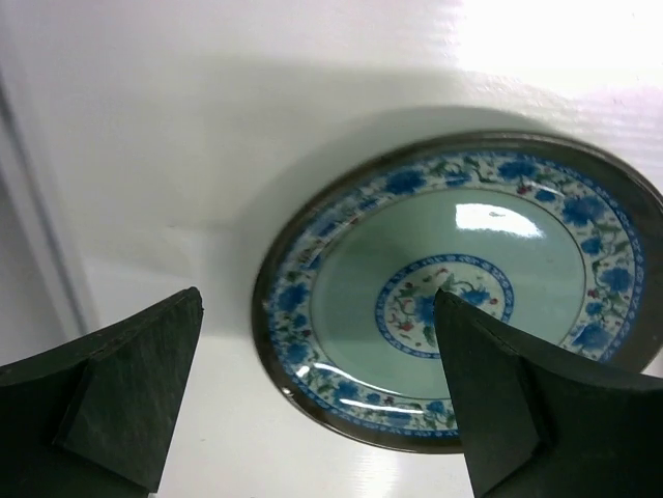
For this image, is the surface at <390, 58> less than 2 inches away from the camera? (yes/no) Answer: No.
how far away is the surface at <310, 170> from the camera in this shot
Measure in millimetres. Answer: ~139 millimetres.
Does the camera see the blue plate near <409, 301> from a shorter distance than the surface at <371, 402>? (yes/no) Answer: Yes.
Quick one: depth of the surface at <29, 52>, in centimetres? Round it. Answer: ~12 centimetres.
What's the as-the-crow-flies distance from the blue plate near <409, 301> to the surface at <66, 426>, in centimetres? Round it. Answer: ~12 centimetres.
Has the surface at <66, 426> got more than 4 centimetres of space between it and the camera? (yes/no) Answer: Yes.
